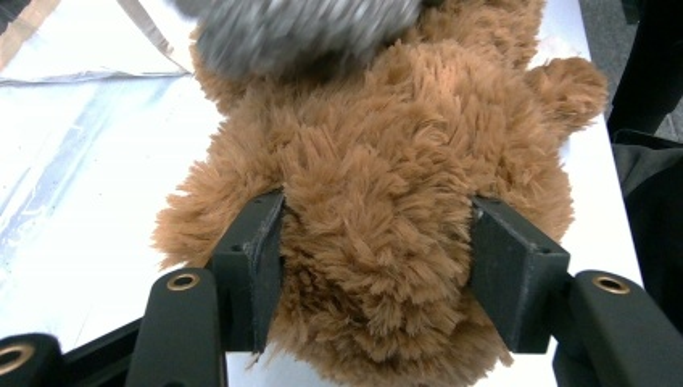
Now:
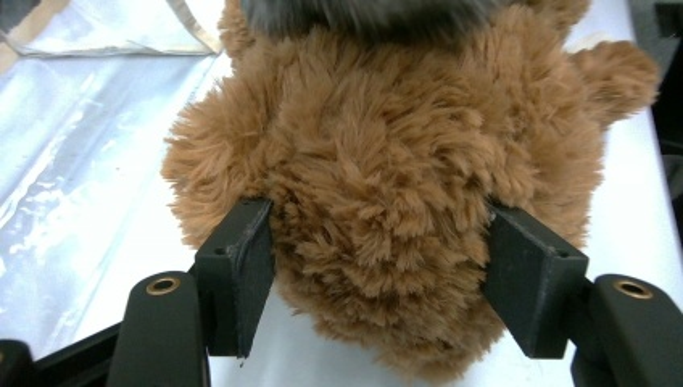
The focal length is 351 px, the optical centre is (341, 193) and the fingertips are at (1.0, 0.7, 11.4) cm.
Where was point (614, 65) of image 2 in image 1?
[567, 84]
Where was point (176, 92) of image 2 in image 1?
[155, 113]
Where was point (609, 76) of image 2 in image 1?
[564, 96]
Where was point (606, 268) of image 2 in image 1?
[582, 266]
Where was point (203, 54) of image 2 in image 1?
[178, 74]
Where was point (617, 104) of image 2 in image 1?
[573, 119]
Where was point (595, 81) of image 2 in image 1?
[551, 102]
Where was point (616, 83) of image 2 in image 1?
[570, 102]
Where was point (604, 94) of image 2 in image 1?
[561, 113]
